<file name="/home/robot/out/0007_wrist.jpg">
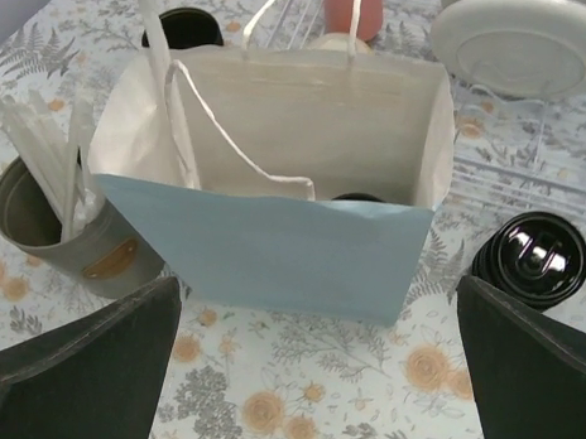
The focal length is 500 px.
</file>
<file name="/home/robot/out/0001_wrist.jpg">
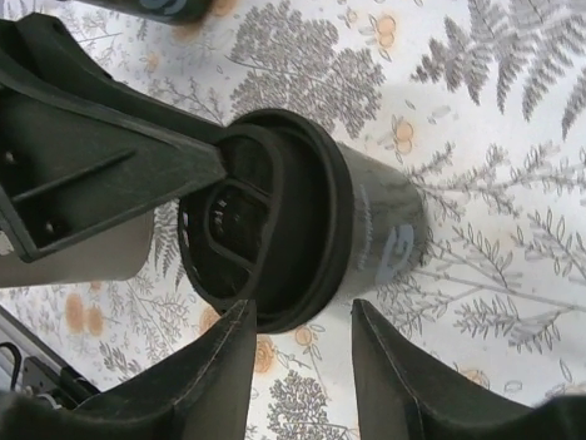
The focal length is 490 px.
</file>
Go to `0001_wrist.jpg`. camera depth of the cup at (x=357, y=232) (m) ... 0.186
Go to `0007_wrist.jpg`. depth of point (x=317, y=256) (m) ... 0.364
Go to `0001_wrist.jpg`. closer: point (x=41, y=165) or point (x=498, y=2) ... point (x=41, y=165)
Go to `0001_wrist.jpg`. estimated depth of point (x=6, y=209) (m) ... 0.188
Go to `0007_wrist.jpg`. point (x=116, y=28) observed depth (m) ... 0.734
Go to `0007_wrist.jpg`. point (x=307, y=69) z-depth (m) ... 0.352
